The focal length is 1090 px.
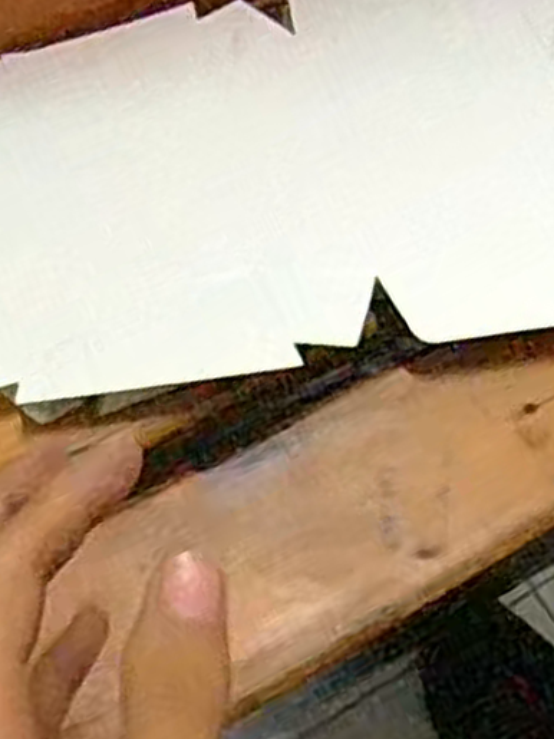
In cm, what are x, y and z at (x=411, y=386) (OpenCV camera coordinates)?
(5.4, 0.7, 43.8)

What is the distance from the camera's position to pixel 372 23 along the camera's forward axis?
0.52m

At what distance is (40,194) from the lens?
0.46 metres

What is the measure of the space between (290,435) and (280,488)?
2.5cm

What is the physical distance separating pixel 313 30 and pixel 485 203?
0.410ft

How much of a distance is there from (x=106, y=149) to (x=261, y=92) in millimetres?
77

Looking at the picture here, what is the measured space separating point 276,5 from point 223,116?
0.08 m

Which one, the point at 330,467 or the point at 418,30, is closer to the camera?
the point at 330,467

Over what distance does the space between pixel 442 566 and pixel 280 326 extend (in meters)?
0.11

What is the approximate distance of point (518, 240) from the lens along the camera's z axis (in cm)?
45.7

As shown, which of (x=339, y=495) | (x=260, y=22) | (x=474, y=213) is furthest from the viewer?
(x=260, y=22)

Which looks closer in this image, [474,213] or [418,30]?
[474,213]

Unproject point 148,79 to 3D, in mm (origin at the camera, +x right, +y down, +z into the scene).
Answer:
(-59, -133, 493)

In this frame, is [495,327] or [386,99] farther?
[386,99]

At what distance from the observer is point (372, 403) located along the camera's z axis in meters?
0.43

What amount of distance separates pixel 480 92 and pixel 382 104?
47mm

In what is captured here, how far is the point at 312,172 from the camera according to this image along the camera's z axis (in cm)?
47.5

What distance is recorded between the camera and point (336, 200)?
0.47 meters

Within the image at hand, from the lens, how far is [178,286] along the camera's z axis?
0.44m

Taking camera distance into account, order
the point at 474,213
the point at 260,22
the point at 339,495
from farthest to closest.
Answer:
the point at 260,22, the point at 474,213, the point at 339,495

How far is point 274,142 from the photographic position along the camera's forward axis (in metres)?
0.48

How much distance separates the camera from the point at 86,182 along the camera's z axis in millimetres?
464

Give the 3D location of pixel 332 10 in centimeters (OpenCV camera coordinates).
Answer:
(2.7, -17.5, 52.0)
